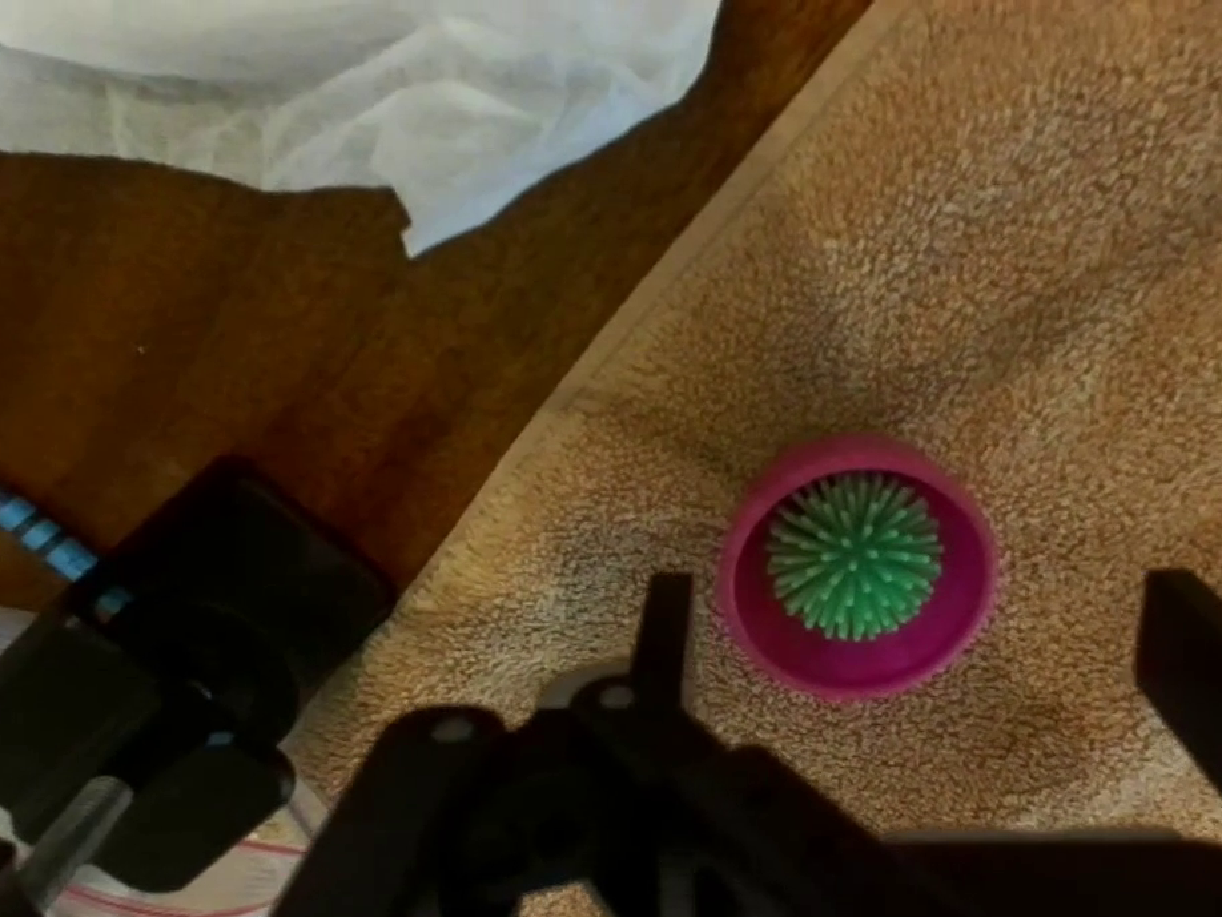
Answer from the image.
The Euclidean distance from the blue crayon at (41, 537) to the green ball at (853, 556) measures 7.6 inches.
In reality, the purple bowl at (857, 667) is 2.3 inches wide.
The camera is separated from the purple bowl at (857, 667) by 8.5 inches.
The green ball at (853, 556) has a depth from the camera of 8.0 inches.
